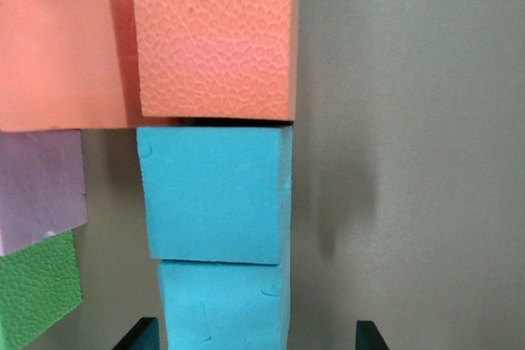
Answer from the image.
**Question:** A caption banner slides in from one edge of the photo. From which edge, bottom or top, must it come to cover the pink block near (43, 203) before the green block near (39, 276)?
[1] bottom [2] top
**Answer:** [2]

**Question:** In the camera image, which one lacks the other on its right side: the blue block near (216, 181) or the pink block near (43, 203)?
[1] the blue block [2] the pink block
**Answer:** [1]

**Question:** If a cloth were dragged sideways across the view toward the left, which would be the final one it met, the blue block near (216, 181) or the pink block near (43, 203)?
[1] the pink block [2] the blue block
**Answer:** [1]

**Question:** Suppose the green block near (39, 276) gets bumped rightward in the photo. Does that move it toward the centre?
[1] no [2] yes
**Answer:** [2]

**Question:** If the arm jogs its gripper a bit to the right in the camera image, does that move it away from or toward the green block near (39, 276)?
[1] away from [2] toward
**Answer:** [1]

